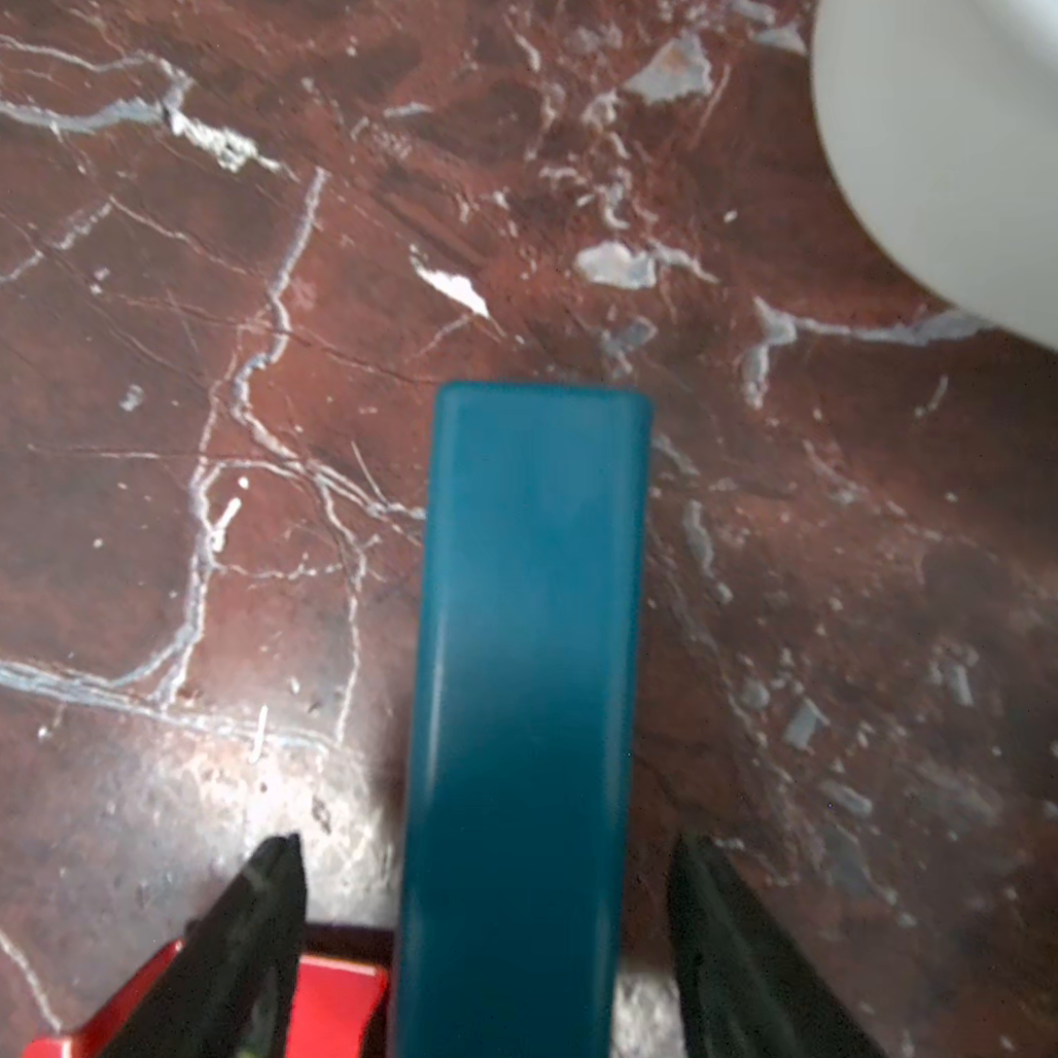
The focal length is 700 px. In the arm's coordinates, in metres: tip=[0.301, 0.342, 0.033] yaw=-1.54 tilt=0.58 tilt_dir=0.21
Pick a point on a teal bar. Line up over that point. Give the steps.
Teal bar: at (508, 942)
Going straight down, the gripper lands at: (486, 874)
Error right in the image ~ 0.004 m
Error up in the image ~ -0.001 m
Image right, in the arm's axes = (cos(yaw), sin(yaw)) = (cos(-1.54), sin(-1.54)) = (0.031, -1.000)
Image up, in the arm's axes = (-sin(yaw), cos(yaw)) = (1.000, 0.031)
Move = error right * image right + error up * image up = 0.004 * (0.031, -1.000) + (-0.001) * (1.000, 0.031) = (-0.001, -0.004) m
New position = tip + move = (0.301, 0.342) + (-0.001, -0.004) = (0.300, 0.338) m
Length of the move = sqrt((-0.001)**2 + (-0.004)**2) = 0.004 m
Lined up before the move (within 0.02 m)? 0.004 < 0.02, so yes
